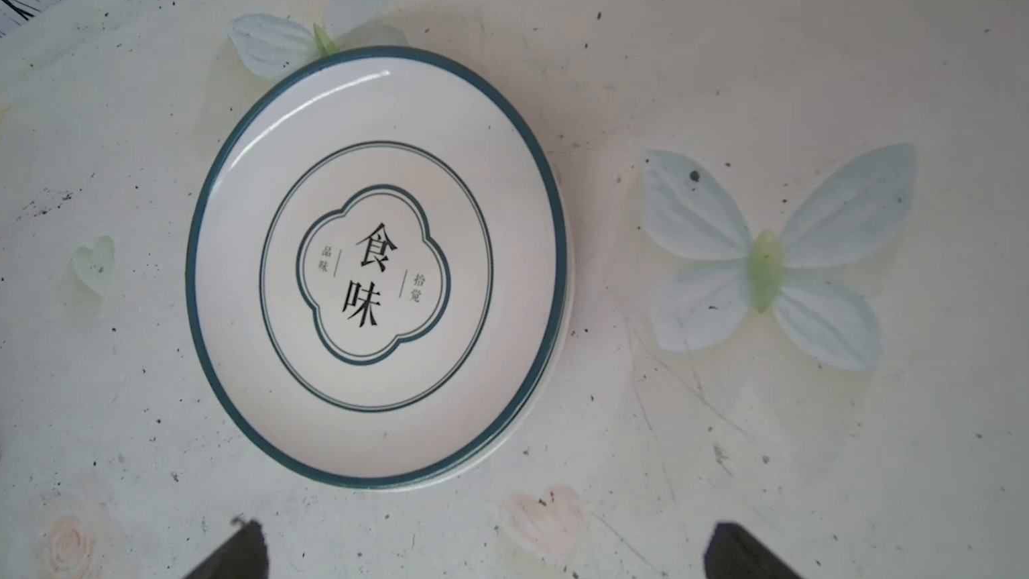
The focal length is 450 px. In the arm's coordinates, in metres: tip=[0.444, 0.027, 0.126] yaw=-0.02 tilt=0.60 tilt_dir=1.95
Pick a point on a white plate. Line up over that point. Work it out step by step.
White plate: pixel (377, 242)
Spot straight below the gripper: (548, 431)
Gap right in the image ≈ -0.076 m
Gap up in the image ≈ 0.082 m
Image right, in the arm's axes = (cos(yaw), sin(yaw)) = (cos(-0.02), sin(-0.02)) = (1.000, -0.020)
Image up, in the arm's axes = (-sin(yaw), cos(yaw)) = (0.020, 1.000)
Move = gap right × image right + gap up × image up = -0.076 × (1.000, -0.020) + 0.082 × (0.020, 1.000) = (-0.074, 0.084) m
Target = tip + move = (0.444, 0.027) + (-0.074, 0.084) = (0.370, 0.111) m
Distance to move = √((-0.074)² + 0.084²) = 0.112 m
Lined up before moving (within 0.02 m)? 0.112 ≥ 0.02, so no
